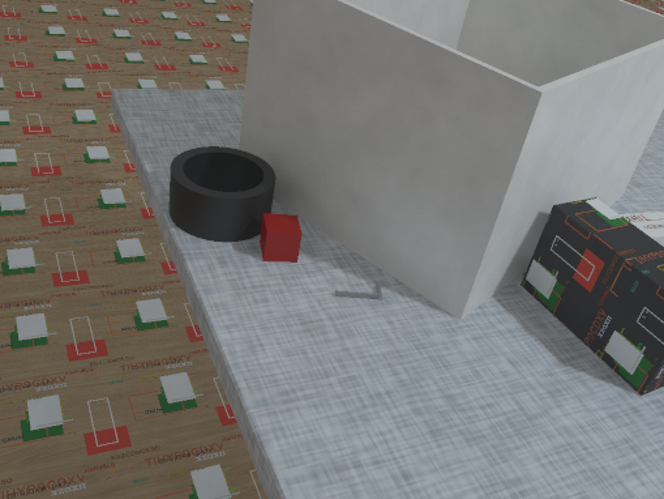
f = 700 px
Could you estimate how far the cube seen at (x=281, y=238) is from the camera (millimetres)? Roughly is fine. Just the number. 644
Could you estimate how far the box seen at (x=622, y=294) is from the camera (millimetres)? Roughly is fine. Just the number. 587
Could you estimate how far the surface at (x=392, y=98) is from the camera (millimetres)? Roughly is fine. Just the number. 601
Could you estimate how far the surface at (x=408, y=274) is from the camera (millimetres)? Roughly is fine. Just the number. 655
